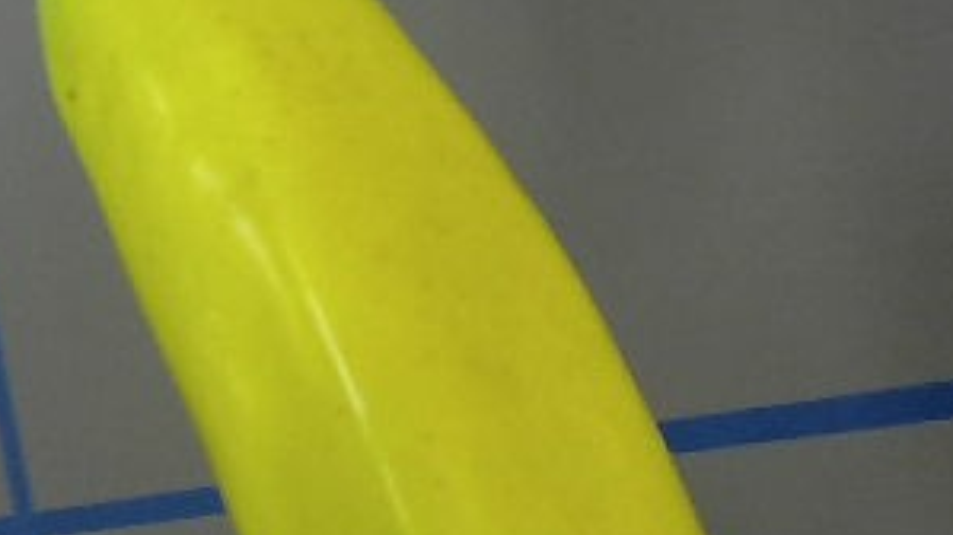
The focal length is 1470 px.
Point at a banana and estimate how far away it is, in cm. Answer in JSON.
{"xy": [444, 466], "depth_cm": 13.5}
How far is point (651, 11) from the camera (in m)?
0.423
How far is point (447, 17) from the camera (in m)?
0.456
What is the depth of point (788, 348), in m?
0.405
